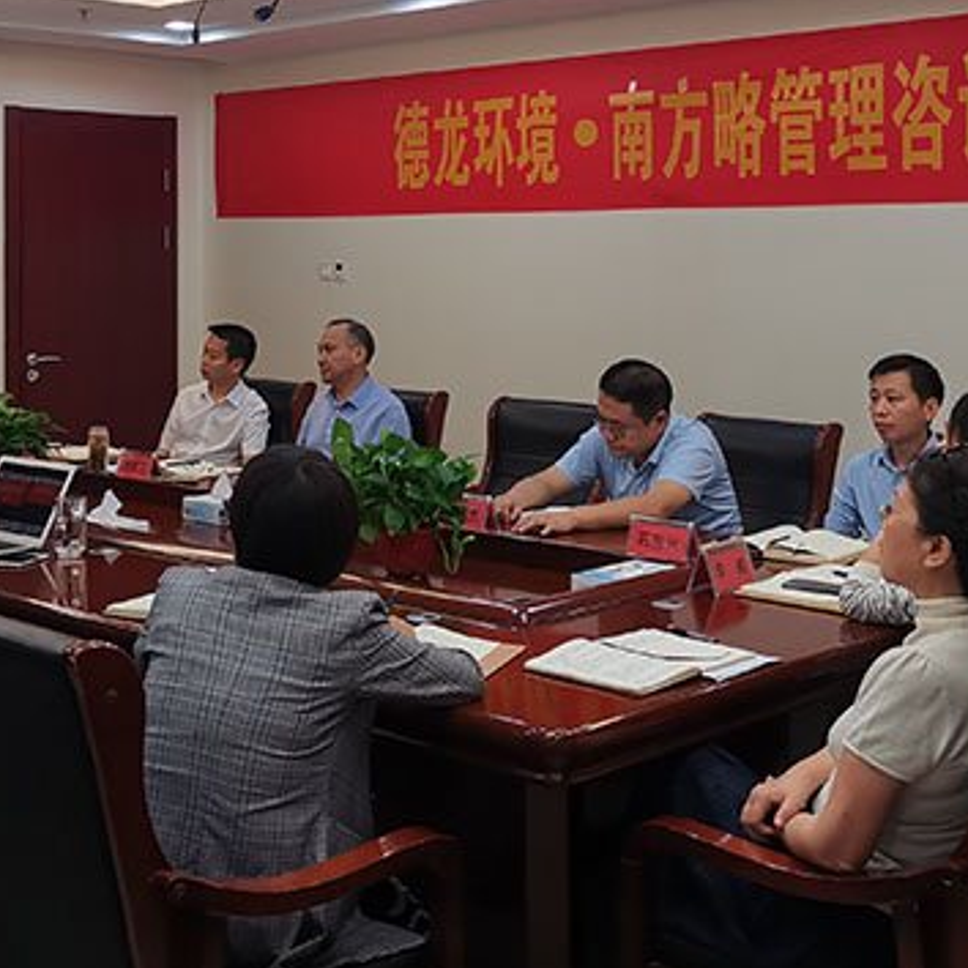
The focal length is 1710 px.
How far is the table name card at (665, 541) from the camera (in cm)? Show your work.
Endpoints: (627, 535), (695, 544)
Real span ~ 18.4 cm
Apparent span = sqrt((695 - 627)**2 + (544 - 535)**2) = 69 px
Depth = focal length * real span / apparent span = 1710 * 18.4 / 69 = 456.0 cm
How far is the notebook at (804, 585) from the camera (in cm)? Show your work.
Endpoints: (739, 592), (840, 602)
Real span ~ 23.4 cm
Apparent span = sqrt((840 - 739)**2 + (602 - 592)**2) = 101 px
Depth = focal length * real span / apparent span = 1710 * 23.4 / 101 = 396.2 cm
